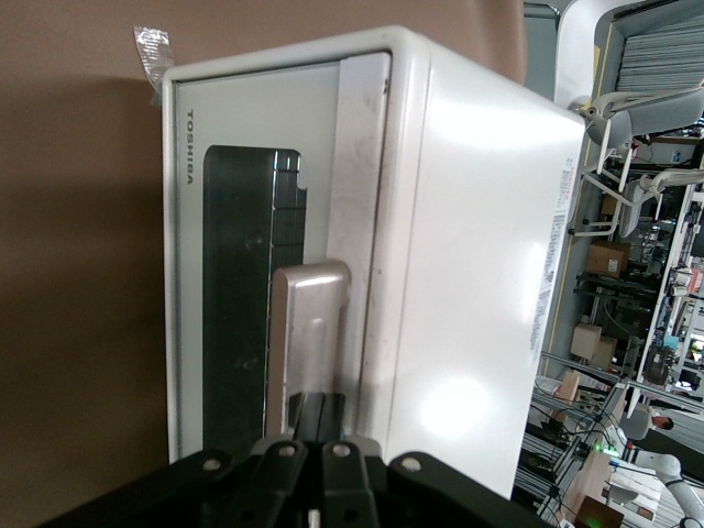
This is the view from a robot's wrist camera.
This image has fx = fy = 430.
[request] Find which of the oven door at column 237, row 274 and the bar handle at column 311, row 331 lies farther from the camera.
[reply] The oven door
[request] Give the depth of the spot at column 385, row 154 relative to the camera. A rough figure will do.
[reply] 15 cm
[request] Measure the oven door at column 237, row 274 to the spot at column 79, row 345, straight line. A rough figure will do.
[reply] 14 cm
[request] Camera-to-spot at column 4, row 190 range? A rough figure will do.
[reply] 23 cm
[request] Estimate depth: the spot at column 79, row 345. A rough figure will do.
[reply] 27 cm
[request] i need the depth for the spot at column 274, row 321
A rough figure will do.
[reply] 15 cm
